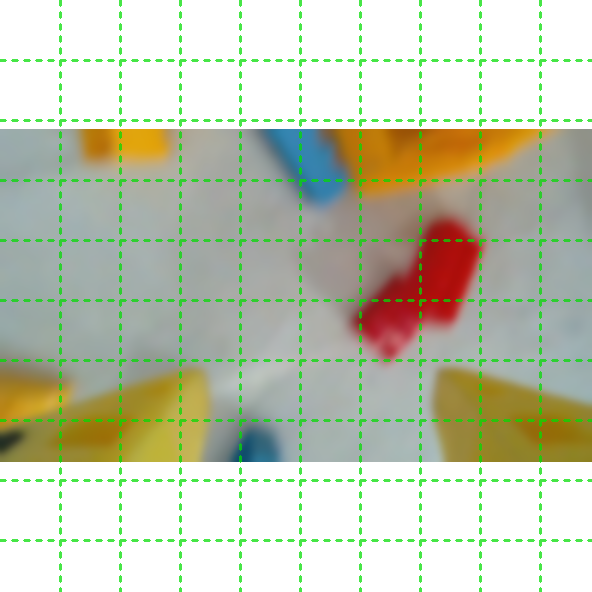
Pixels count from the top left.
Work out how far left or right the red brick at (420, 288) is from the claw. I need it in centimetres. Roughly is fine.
6 centimetres right.

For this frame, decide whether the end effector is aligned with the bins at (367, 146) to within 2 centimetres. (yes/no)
No.

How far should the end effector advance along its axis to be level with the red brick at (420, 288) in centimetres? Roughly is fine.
13 centimetres.

